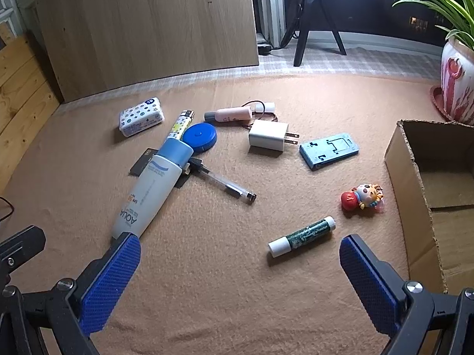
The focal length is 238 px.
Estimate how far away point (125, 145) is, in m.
0.363
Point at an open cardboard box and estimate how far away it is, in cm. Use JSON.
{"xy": [396, 169], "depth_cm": 23.4}
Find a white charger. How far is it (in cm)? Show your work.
Pixel: (268, 136)
Edges: (271, 149), (276, 121)
Apparent span = sqrt((276 - 271)**2 + (149 - 121)**2) = 28 px
Actual span ~ 3.8 cm
Depth = focal length * actual span / apparent span = 238 * 3.8 / 28 = 32.3 cm
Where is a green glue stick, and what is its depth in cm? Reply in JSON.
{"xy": [301, 235], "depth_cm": 21.9}
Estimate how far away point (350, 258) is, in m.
0.094
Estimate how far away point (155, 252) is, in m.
0.241
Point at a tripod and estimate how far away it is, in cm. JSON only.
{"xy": [308, 6], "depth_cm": 38.2}
